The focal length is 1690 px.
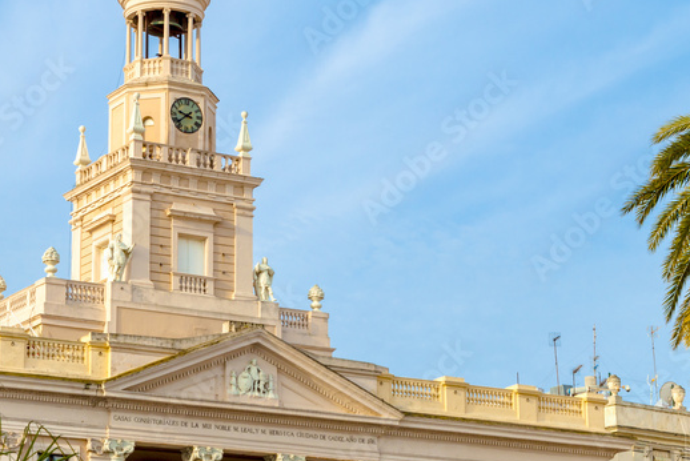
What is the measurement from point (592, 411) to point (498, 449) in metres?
4.47

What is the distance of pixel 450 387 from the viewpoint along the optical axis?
57.7 metres

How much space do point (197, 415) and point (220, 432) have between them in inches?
38.8

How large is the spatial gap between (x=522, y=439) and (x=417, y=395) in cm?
395

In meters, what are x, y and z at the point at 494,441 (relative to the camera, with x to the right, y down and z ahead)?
(5.08, 7.16, 57.62)

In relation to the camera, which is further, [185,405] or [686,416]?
[686,416]

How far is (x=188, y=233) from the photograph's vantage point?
59684 millimetres

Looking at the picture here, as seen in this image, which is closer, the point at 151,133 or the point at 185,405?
the point at 185,405

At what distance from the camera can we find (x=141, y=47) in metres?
62.7

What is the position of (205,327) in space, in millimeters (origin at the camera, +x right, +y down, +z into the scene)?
(-4717, 3271, 57071)

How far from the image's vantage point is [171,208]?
2342 inches

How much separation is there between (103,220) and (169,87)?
5486mm

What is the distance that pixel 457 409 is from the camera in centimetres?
5758

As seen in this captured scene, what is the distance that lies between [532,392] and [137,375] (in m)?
15.7

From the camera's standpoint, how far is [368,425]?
54.9 metres

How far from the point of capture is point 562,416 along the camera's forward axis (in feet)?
197

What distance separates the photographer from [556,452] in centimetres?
5890

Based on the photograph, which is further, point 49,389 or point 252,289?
point 252,289

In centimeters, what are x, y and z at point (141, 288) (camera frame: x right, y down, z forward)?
(-683, 195, 5653)

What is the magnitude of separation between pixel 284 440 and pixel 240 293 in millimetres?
7276

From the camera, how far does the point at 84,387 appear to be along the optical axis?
49688mm
